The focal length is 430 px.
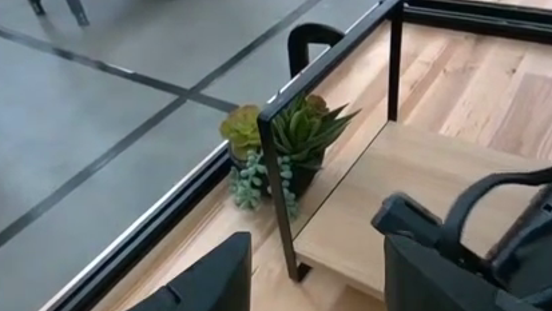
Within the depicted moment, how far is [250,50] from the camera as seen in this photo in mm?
2744

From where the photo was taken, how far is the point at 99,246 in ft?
5.45

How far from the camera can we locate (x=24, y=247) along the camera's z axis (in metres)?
1.71

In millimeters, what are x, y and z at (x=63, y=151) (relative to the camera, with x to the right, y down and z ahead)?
(-1066, -17, 2189)

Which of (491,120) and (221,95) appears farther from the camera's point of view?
(221,95)

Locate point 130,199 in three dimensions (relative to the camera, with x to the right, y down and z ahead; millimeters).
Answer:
(-619, 190, 1845)

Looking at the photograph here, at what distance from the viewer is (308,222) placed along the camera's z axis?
381mm

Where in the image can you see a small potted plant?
(285,147)

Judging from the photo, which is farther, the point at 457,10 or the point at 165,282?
the point at 457,10

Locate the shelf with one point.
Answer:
(416, 190)

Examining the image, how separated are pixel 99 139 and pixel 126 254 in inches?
77.50

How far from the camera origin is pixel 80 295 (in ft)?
1.26

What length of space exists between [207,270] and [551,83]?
2.040 ft

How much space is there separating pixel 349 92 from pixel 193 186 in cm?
26.2

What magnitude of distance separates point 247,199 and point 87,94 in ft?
8.03

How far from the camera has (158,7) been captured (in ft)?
11.41

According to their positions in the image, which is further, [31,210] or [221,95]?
[221,95]

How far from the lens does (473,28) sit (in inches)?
27.25

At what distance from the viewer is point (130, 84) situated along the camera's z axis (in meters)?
2.62
